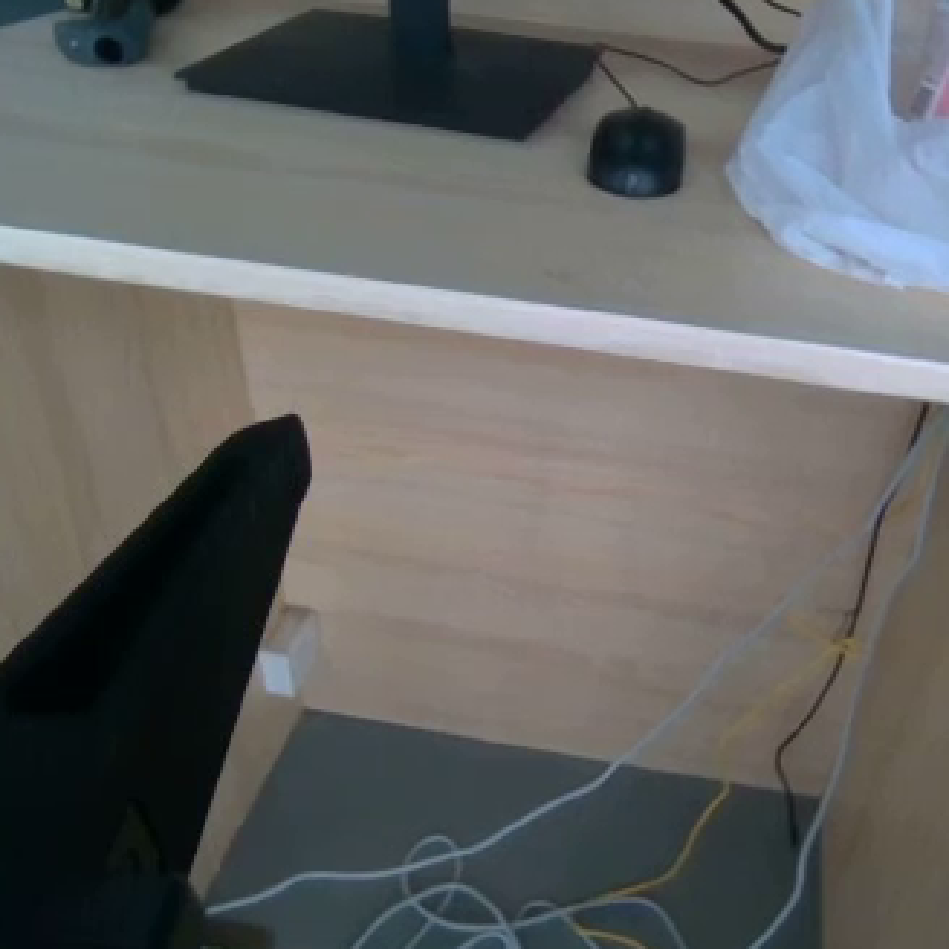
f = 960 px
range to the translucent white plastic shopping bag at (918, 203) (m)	0.427
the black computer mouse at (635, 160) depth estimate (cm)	51.0
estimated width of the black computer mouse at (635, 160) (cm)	5.0
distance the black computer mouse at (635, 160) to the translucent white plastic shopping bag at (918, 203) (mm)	158
